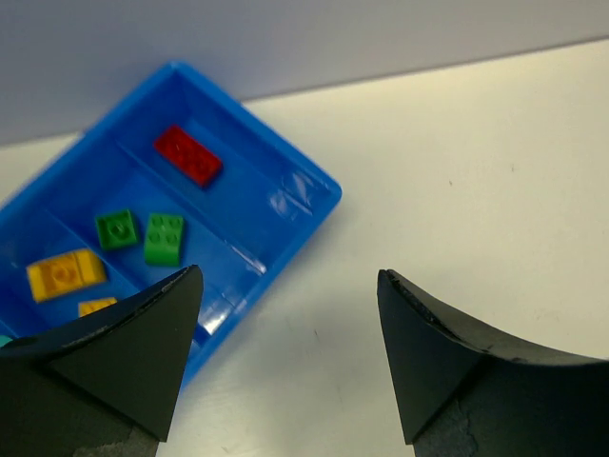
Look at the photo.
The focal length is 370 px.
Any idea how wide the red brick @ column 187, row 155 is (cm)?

3.3 cm

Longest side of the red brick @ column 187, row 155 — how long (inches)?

2.7 in

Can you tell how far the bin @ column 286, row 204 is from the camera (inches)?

15.4 in

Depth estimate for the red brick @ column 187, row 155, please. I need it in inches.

14.7 in

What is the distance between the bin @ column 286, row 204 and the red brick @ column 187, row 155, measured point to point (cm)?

11.1 cm

